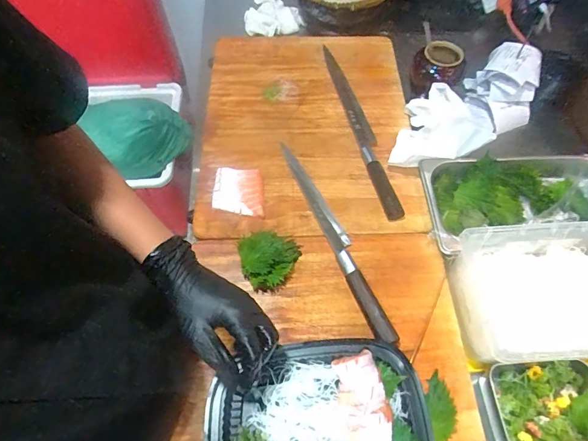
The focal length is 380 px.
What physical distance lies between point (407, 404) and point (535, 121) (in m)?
0.675

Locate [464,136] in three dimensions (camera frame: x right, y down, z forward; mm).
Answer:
(278, -137, 605)

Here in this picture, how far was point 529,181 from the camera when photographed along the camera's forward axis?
0.642m

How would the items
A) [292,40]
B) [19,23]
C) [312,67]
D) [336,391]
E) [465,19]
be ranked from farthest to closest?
[465,19]
[292,40]
[312,67]
[336,391]
[19,23]

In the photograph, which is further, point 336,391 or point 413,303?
point 413,303

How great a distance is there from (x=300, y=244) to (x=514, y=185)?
38.8 cm

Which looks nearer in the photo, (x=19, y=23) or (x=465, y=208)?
(x=19, y=23)

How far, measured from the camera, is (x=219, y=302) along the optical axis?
399mm

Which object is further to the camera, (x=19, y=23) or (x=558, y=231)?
(x=558, y=231)

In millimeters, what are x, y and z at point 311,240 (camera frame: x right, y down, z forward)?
(27, 31, 573)

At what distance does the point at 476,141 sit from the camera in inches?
23.75

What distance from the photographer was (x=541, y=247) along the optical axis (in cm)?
52.0

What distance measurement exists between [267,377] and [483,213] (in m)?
0.428

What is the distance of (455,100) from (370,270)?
14.72 inches

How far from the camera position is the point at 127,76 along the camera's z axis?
1381 millimetres

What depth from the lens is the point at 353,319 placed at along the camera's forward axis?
516mm

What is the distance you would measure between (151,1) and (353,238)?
106.0 cm

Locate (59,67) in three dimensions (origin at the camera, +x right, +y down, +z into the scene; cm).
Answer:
(-20.6, -13.5, 34.0)

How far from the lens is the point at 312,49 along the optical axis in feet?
2.720

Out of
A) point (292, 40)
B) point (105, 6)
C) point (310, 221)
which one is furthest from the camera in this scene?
point (105, 6)

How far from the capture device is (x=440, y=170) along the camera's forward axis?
63.1cm

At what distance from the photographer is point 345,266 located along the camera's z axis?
540 mm

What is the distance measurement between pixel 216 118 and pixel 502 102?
0.554 meters
